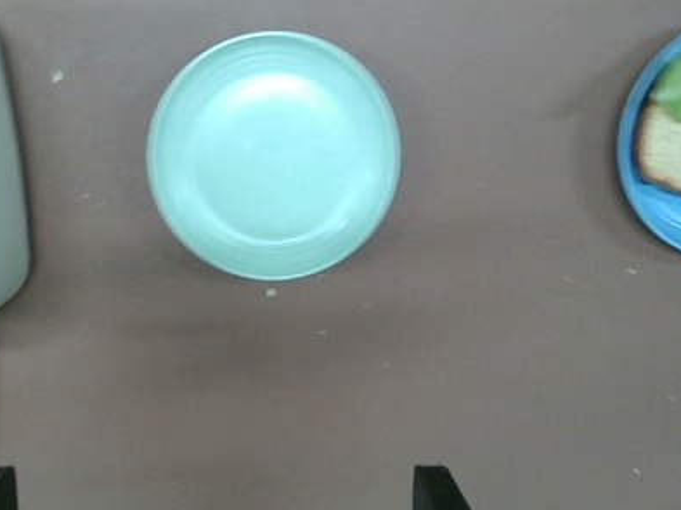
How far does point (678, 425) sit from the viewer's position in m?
0.65

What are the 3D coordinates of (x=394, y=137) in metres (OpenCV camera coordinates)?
(0.041, -0.093, 0.538)

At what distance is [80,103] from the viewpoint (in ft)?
1.72

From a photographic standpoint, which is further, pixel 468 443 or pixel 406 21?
pixel 468 443

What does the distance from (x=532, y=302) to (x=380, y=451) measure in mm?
191

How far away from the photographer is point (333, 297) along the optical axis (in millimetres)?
588

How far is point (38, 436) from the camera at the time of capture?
1.930 ft

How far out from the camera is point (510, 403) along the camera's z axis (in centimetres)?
62.9

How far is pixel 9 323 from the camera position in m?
0.56

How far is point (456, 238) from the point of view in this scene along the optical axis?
0.59 meters

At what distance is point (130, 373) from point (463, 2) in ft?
1.38

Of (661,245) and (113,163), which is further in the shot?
(661,245)

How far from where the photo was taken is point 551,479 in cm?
65.2

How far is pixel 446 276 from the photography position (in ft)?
1.95

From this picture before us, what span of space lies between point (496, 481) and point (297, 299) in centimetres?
25.5

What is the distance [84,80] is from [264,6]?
0.519 feet

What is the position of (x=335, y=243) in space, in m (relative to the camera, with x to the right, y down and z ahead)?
(-0.006, -0.010, 0.560)

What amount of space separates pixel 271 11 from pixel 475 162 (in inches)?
8.23

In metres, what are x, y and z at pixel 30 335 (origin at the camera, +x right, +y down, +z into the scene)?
(-0.273, 0.071, 0.565)

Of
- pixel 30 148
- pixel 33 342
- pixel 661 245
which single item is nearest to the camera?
pixel 30 148

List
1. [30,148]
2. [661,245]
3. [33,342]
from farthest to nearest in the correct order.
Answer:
[661,245]
[33,342]
[30,148]

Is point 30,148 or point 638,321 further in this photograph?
point 638,321

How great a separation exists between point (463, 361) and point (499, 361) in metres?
0.03
